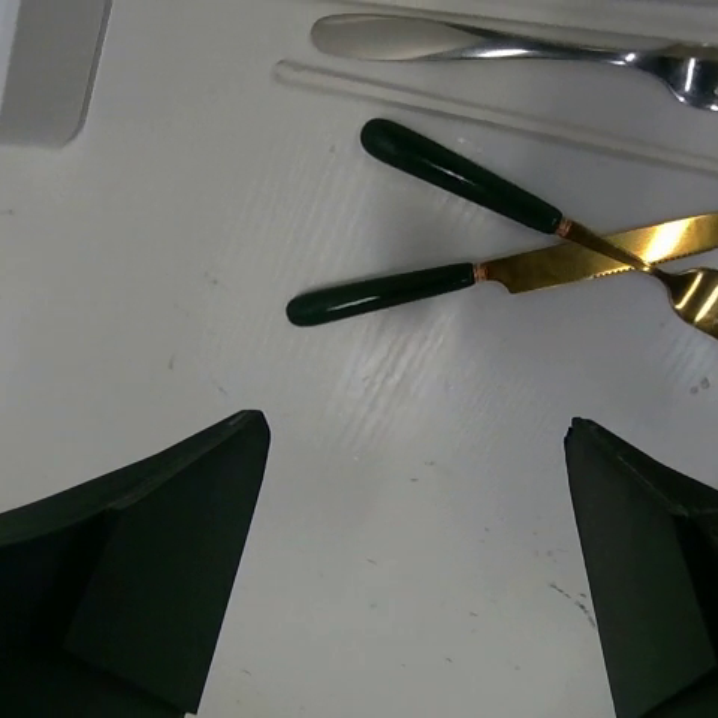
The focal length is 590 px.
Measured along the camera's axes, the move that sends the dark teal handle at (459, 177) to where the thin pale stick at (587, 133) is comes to 5 centimeters right, 2 centimeters up and 0 centimeters back.
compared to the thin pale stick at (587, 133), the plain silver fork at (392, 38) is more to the left in this shot.
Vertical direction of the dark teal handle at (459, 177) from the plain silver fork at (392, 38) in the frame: down
